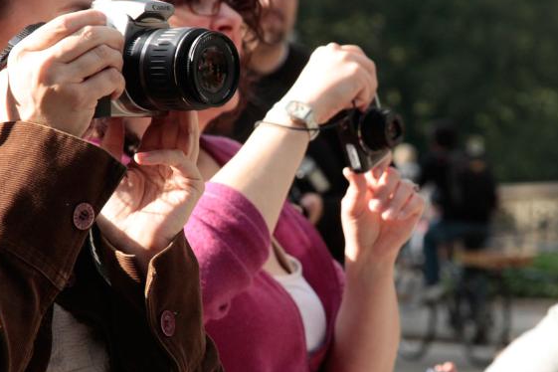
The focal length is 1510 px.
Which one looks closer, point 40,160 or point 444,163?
point 40,160

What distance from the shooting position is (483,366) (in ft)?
42.4

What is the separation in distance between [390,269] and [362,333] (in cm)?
11

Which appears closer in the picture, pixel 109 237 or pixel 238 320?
pixel 109 237

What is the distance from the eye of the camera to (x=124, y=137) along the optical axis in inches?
71.7

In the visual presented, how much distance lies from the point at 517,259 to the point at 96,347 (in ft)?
39.3

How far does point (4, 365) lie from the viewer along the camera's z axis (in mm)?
1494

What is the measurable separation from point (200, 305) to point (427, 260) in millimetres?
13614

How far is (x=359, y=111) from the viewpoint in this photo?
2.32m

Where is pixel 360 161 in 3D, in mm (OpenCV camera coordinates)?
(129, -38, 2384)

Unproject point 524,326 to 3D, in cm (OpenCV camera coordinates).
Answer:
(270, 155, 1646)

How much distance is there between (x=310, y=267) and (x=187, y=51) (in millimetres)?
920

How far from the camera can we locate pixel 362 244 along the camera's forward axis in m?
2.40

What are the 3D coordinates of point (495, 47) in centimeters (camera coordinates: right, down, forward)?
(602, -386, 4193)

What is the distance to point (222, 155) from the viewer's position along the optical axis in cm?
247

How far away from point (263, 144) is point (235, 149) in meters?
0.44

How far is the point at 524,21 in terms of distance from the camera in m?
42.5

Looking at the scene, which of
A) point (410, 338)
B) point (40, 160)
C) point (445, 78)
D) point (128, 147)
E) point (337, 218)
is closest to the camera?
point (40, 160)

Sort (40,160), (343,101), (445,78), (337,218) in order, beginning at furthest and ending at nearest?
(445,78)
(337,218)
(343,101)
(40,160)

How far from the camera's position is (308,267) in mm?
2502

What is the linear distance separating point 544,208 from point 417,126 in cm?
1350

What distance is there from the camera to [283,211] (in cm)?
257

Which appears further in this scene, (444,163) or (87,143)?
(444,163)
